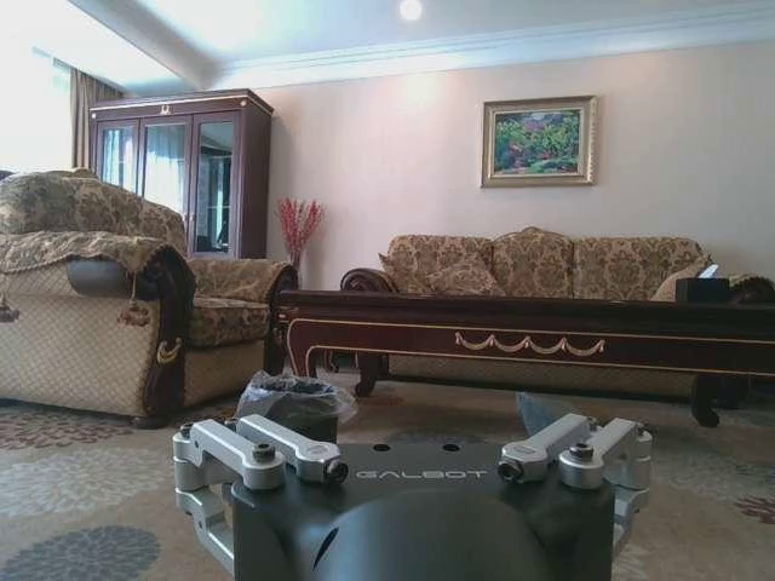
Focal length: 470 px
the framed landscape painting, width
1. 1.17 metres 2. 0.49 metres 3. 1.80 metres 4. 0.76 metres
4
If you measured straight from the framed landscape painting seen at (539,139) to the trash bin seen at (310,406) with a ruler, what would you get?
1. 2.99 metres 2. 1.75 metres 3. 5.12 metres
1
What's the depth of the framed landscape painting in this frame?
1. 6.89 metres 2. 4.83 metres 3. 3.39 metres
3
